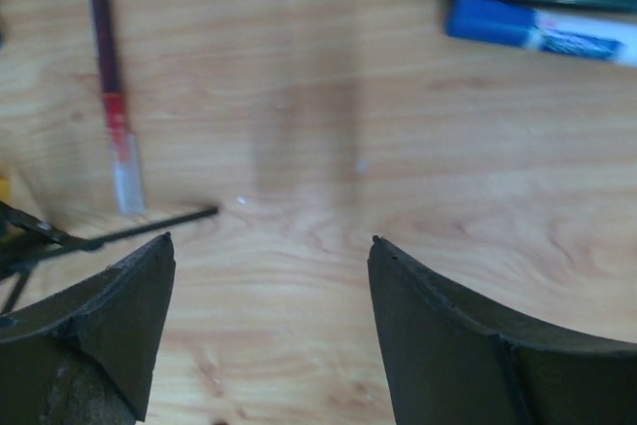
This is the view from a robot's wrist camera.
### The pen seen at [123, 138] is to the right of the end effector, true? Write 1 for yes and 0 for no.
0

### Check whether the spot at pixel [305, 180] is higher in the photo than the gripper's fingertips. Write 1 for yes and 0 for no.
1

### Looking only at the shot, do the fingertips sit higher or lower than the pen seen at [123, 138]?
lower

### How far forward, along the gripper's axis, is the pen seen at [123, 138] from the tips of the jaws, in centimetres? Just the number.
8.4

